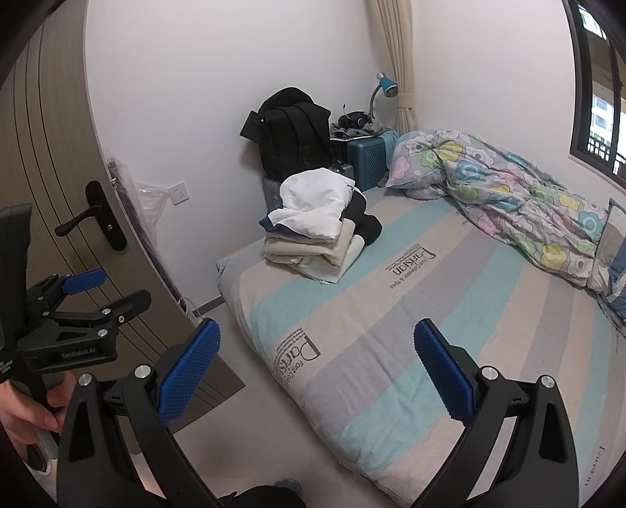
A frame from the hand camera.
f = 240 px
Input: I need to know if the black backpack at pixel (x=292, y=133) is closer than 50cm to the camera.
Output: No.
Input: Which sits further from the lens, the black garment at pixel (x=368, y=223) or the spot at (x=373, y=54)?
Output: The spot at (x=373, y=54).
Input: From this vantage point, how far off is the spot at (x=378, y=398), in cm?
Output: 46.0cm.
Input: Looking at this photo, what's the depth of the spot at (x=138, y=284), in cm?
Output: 49.7cm.
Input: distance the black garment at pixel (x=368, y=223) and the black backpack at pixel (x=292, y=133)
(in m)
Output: 0.552m.
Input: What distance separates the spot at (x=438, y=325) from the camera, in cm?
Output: 59.2cm.
